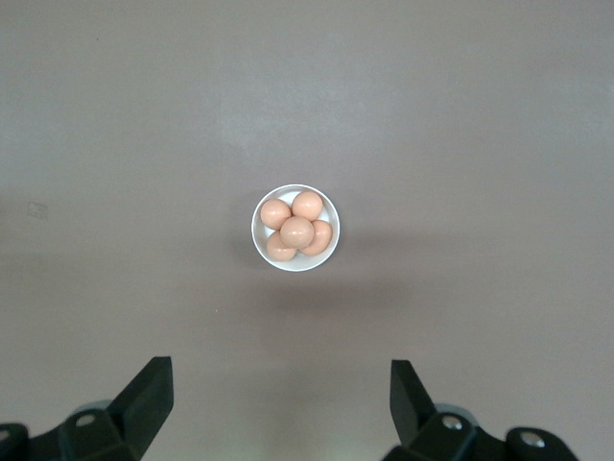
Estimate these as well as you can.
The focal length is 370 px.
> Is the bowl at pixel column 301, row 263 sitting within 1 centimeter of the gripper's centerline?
No.
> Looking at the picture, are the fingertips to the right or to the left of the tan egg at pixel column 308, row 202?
Left.
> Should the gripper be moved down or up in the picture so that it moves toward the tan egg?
Up.
